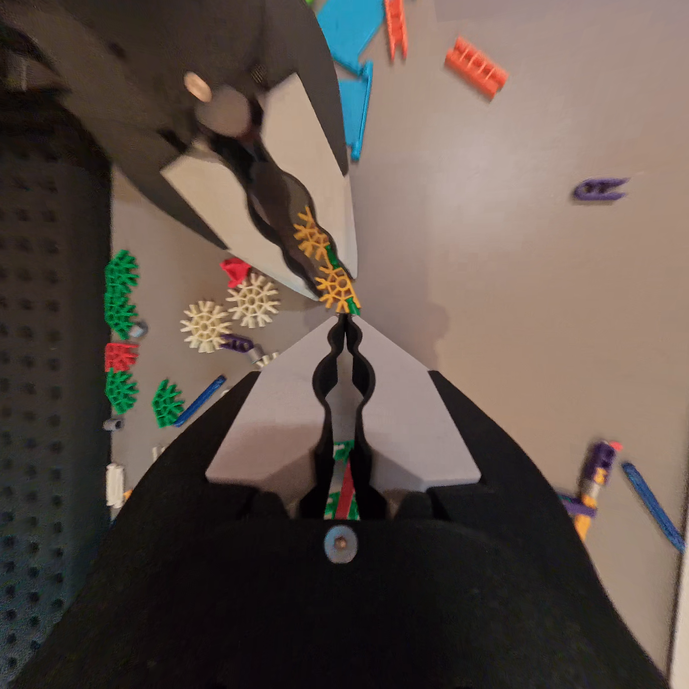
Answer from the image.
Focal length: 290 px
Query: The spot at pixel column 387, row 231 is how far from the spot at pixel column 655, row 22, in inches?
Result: About 6.9 in.
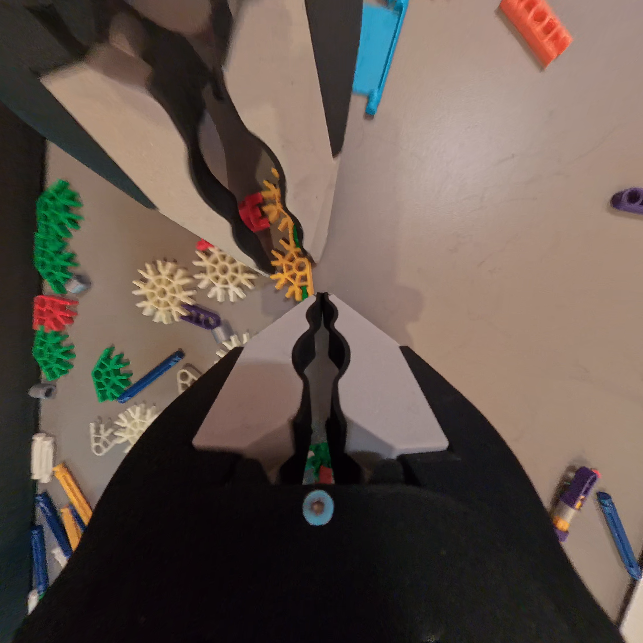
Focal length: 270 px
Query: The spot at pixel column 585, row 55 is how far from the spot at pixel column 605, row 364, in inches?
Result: About 6.2 in.
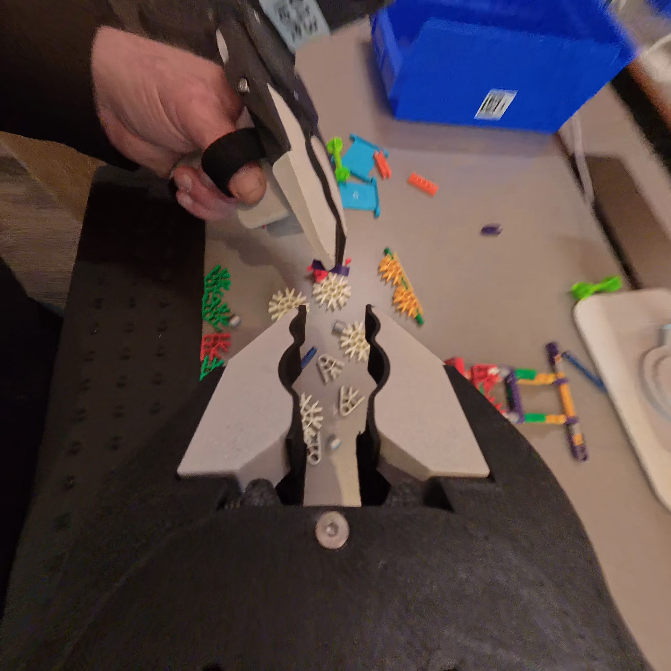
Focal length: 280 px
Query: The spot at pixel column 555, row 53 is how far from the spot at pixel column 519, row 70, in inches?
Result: About 1.4 in.
